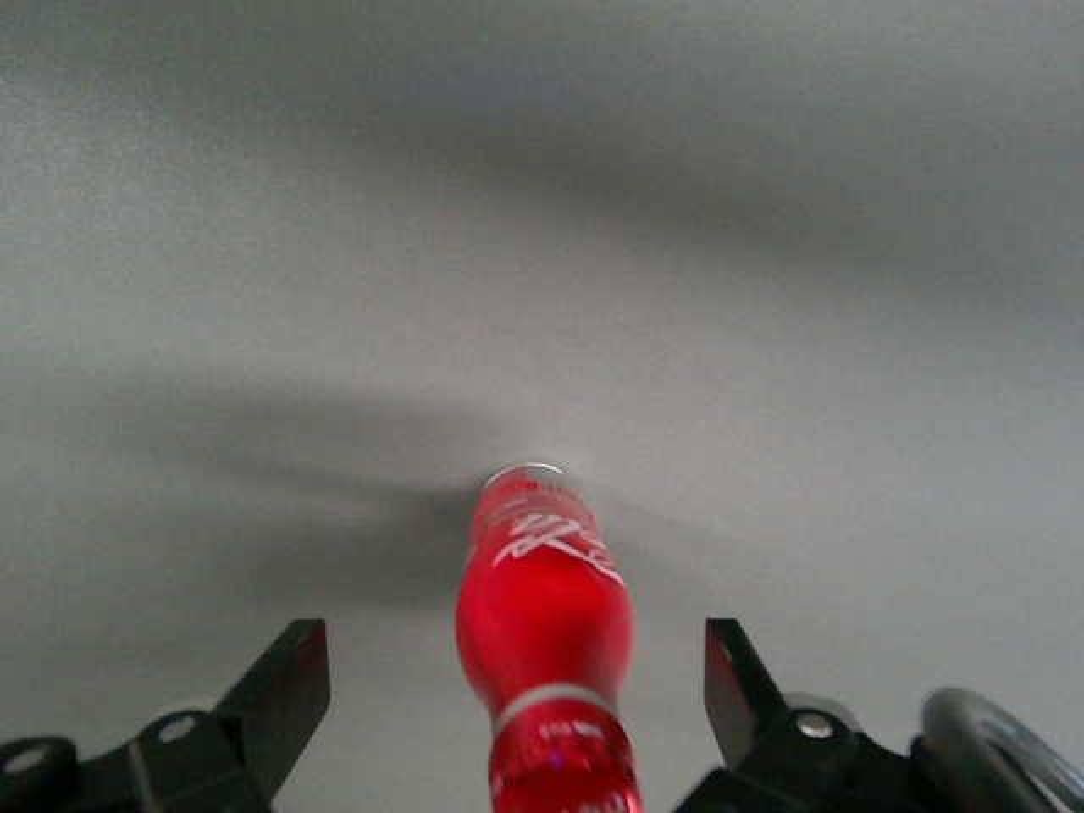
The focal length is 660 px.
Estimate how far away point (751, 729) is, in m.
0.104
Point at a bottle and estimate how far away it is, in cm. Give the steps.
Pixel: (544, 610)
Endpoints: (458, 643), (631, 636)
Size in the image = sqrt((631 - 458)**2 + (643 - 636)**2) = 173 px
Real size ~ 4.2 cm
Distance from the camera = focal length * real size / size in the image = 660 * 4.2 / 173 = 16.0 cm
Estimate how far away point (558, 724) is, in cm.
11.5
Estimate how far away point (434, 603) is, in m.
0.284
